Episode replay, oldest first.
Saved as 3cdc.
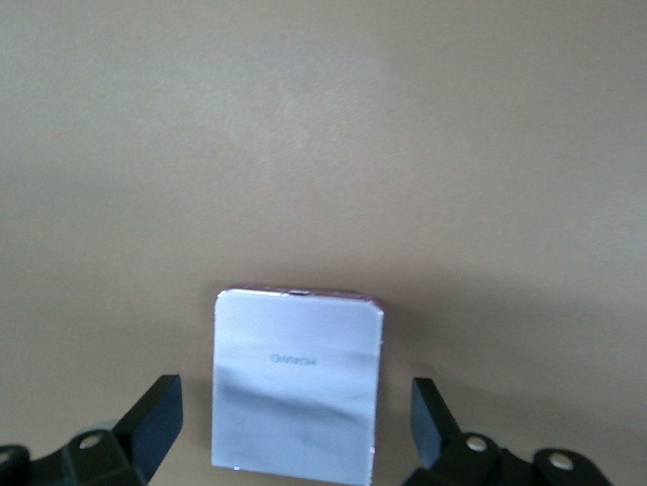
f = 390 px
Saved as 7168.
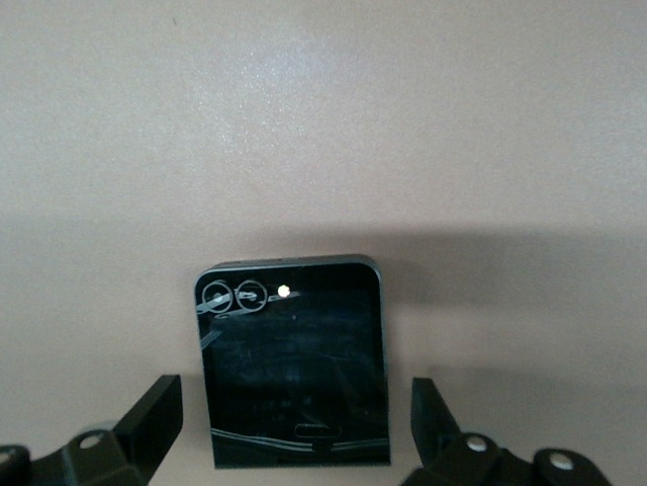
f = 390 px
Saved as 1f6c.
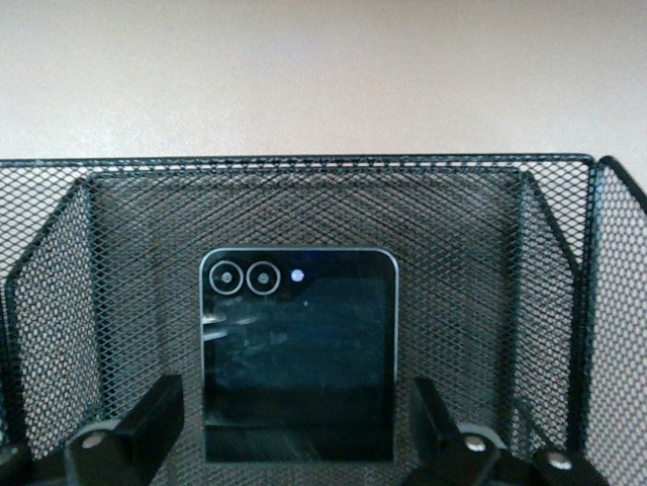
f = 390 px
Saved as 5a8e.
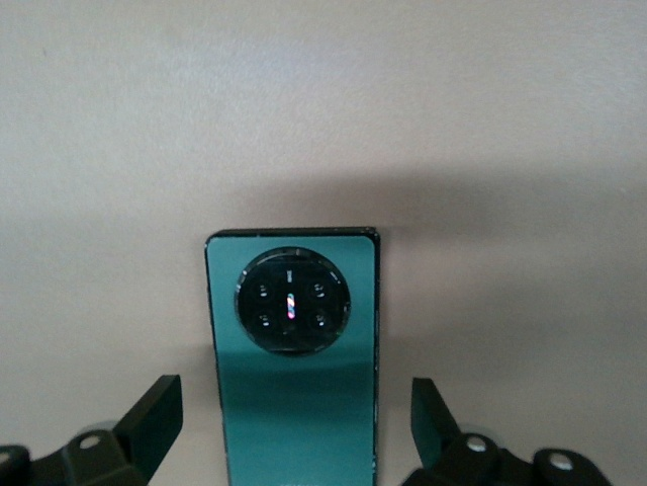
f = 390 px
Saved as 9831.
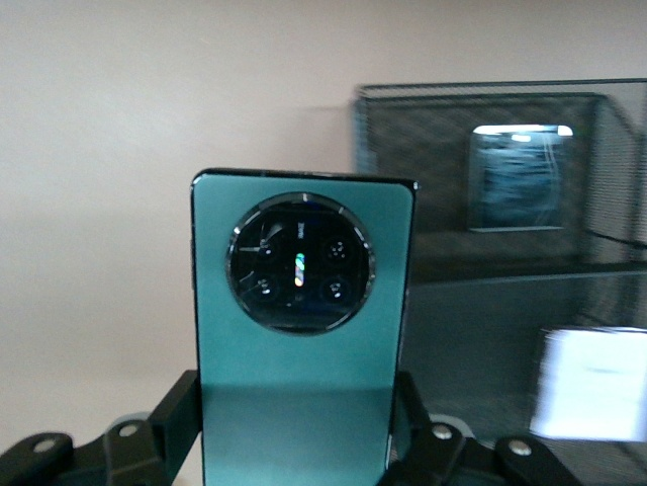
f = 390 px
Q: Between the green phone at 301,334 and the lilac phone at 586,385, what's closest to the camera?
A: The green phone
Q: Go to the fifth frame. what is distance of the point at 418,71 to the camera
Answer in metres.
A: Approx. 0.366 metres
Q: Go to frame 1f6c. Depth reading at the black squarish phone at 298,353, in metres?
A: Approx. 0.144 metres
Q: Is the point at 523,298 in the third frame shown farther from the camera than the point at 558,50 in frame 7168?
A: Yes
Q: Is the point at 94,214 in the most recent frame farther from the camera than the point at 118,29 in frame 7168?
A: Yes
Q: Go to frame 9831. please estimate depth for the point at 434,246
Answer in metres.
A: Approx. 0.399 metres
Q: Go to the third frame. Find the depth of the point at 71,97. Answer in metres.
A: Approx. 0.215 metres
